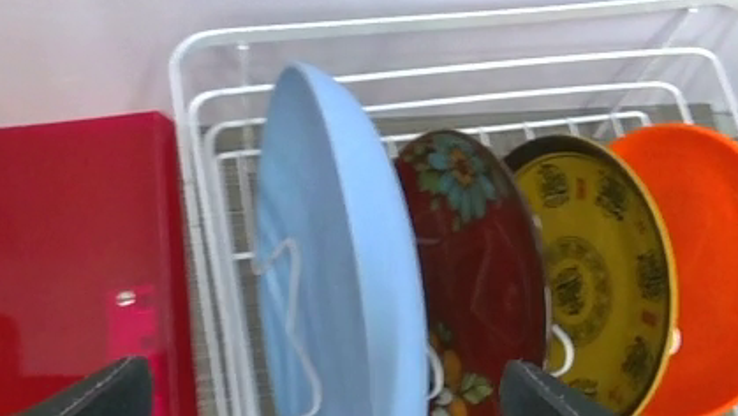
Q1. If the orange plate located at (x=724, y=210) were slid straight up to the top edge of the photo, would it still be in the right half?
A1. yes

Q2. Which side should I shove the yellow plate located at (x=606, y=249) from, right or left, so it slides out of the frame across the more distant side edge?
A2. right

